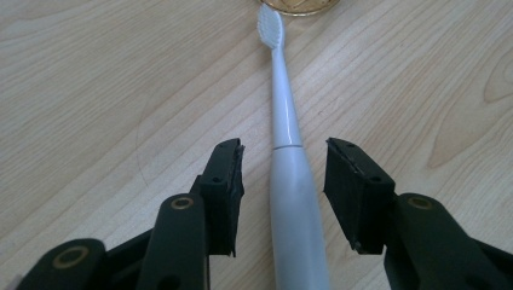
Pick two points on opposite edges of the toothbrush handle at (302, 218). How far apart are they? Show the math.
Actual size ≈ 2.3 cm
Edges: (271, 221), (320, 217)
Size in pixels = √((320 - 271)² + (221 - 217)²) = 49 px
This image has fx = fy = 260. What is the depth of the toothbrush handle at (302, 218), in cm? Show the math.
Depth = focal length · actual size / size in pixels = 260 · 2.3 / 49 = 12.2 cm
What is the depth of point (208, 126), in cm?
15.1
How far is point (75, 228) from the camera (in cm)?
13.9
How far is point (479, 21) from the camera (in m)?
0.168
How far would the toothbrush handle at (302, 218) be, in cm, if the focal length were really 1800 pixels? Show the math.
Depth = focal length · actual size / size in pixels = 1800 · 2.3 / 49 = 84.5 cm
